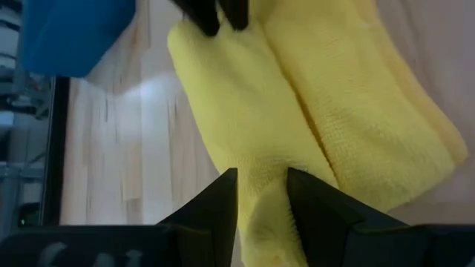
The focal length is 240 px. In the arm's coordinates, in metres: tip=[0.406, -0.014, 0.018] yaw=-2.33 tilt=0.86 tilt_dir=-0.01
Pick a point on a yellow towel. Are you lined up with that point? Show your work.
Yellow towel: at (264, 211)
Spot straight below the gripper: (262, 177)
Gap right in the picture ≈ 0.005 m
Gap up in the picture ≈ -0.014 m
Picture right, in the arm's axes = (cos(yaw), sin(yaw)) = (cos(-2.33), sin(-2.33)) = (-0.688, -0.725)
Picture up, in the arm's axes = (-sin(yaw), cos(yaw)) = (0.725, -0.688)
Move = gap right * picture right + gap up * picture up = 0.005 * (-0.688, -0.725) + (-0.014) * (0.725, -0.688) = (-0.014, 0.006) m
New position = tip + move = (0.406, -0.014) + (-0.014, 0.006) = (0.392, -0.008) m
Length of the move = sqrt((-0.014)^2 + 0.006^2) = 0.015 m
Lined up (within 0.02 m)? 0.015 < 0.02, so yes
